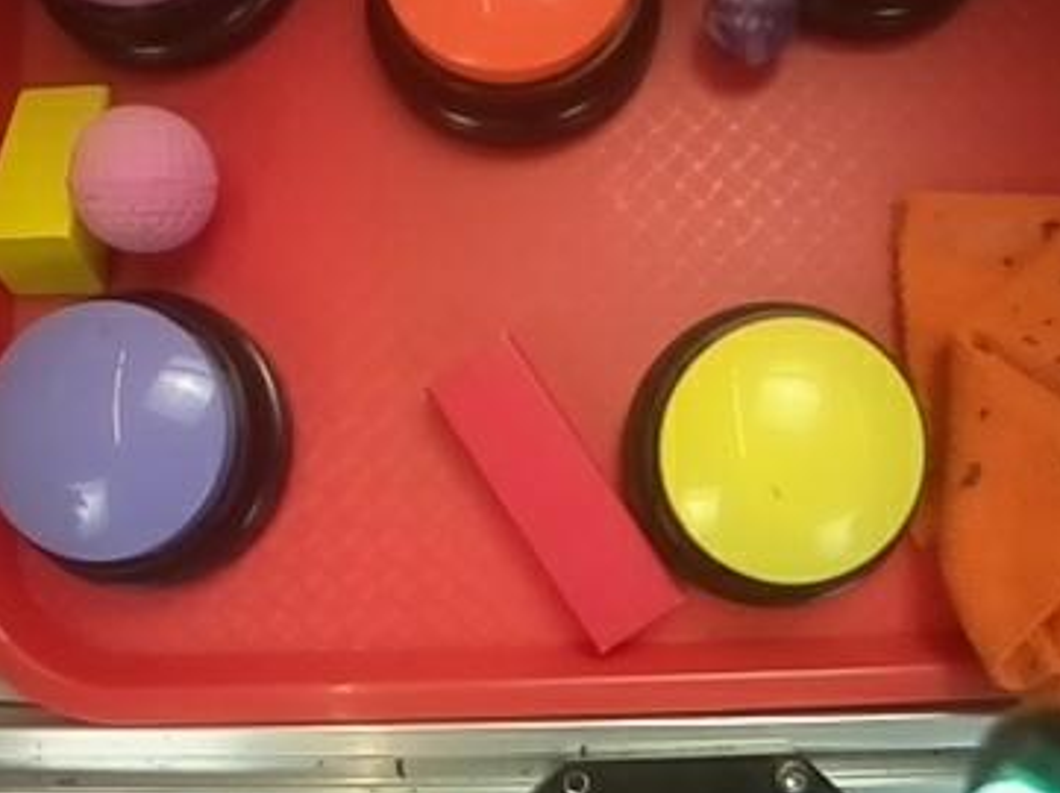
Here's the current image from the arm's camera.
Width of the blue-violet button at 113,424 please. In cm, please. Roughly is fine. 7 centimeters
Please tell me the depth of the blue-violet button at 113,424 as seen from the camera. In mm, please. 254 millimeters
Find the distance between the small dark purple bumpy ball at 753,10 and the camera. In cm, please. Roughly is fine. 27 centimeters
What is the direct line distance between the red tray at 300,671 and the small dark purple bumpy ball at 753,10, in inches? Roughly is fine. 9 inches
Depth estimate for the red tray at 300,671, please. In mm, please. 284 millimeters
